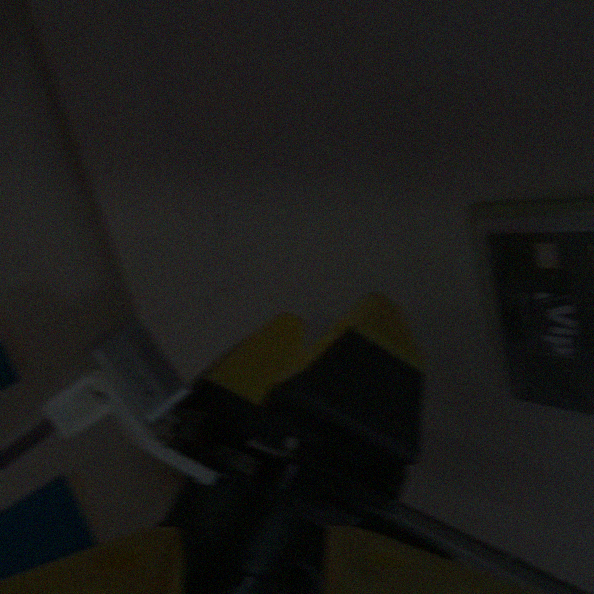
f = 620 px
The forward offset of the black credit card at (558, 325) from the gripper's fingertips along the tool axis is 6.8 inches.
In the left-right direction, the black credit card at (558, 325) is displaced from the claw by 5.2 inches right.
